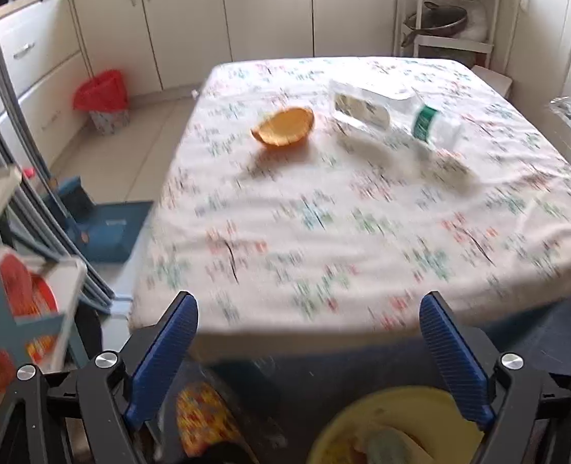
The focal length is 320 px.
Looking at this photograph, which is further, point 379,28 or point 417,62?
point 379,28

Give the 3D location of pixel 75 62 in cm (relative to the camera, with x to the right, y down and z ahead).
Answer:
(-99.5, -75.2, 106.3)

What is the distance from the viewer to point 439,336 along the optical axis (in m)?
0.092

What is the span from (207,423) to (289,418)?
0.156 metres

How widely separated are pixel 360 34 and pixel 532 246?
1.273 m

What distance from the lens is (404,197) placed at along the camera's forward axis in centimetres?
27.2

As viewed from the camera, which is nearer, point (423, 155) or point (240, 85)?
point (423, 155)

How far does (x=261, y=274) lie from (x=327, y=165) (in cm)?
14.2

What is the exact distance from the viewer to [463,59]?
0.980 m

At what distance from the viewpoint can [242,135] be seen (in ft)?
1.181

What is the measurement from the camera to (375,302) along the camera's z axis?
20.5 cm

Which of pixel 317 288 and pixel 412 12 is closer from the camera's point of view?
pixel 317 288

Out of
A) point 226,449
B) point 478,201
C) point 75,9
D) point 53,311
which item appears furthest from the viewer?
point 75,9

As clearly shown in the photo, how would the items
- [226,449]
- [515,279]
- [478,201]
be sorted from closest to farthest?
[515,279]
[478,201]
[226,449]

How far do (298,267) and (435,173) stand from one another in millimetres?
175

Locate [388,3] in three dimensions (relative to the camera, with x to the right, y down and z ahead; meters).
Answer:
(0.421, -0.954, 1.016)

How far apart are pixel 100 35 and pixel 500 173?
1.587 meters

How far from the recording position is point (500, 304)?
194 millimetres

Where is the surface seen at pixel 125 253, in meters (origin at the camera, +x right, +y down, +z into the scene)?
(-0.433, 0.064, 0.778)

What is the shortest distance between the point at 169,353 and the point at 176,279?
5.69 inches

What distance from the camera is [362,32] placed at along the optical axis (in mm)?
1132

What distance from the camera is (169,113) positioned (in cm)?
131.1

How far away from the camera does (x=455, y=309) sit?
19.4cm
